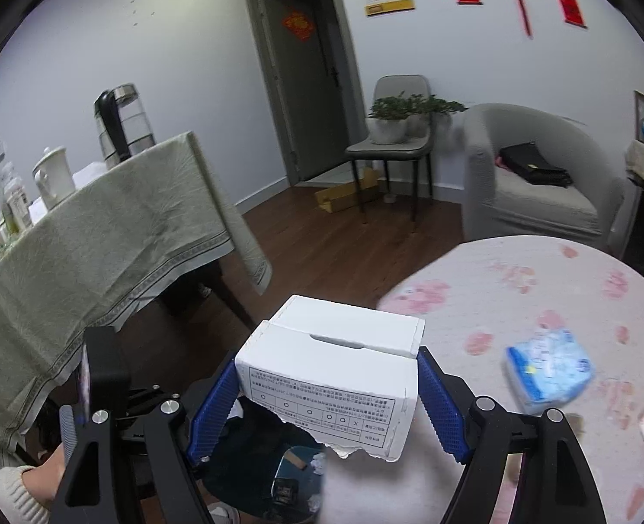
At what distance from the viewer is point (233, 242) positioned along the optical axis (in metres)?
0.59

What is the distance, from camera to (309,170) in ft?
8.07

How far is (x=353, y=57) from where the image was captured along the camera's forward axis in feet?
4.45

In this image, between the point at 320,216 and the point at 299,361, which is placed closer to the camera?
the point at 299,361

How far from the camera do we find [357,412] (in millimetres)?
87

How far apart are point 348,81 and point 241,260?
265.3cm

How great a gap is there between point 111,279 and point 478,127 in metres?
1.22

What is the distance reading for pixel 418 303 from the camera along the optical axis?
23.7cm

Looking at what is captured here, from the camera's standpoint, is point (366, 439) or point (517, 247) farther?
point (517, 247)

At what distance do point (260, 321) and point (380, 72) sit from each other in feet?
5.20

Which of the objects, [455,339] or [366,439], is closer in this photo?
[366,439]

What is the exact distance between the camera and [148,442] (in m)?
0.05

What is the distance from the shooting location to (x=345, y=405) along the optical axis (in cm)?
8.8

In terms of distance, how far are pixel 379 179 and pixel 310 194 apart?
0.59 metres

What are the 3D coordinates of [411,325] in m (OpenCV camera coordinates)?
(0.043, 0.030, 0.119)

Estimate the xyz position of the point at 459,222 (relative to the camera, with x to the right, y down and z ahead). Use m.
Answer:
(0.763, -0.228, 1.329)

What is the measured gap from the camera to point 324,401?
90mm
